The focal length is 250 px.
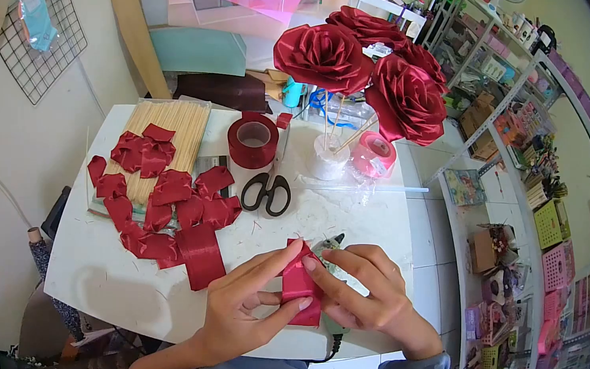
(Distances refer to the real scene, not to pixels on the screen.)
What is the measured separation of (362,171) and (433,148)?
1.611m

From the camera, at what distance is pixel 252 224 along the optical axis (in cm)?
34.3

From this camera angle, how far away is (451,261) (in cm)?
111.7

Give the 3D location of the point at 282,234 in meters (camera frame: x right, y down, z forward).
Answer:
(-0.017, 0.071, 0.343)

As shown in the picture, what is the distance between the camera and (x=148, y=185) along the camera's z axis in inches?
12.39

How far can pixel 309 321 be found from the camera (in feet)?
0.671

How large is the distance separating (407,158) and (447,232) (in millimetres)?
513

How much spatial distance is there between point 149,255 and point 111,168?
15.8 cm

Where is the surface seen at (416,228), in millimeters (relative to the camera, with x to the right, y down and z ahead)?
(683, 236, 1222)

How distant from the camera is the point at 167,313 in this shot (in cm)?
25.7

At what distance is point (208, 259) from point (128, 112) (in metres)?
0.336

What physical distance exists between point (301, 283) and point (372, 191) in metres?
0.256

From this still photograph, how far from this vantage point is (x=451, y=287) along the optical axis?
1.063 m

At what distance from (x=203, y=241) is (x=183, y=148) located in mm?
156

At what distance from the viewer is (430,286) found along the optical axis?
1.085 m

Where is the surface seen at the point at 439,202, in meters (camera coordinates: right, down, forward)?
(0.868, 0.103, 1.271)

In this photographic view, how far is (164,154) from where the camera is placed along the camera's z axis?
336 millimetres

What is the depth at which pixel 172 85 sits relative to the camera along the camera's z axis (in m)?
1.372
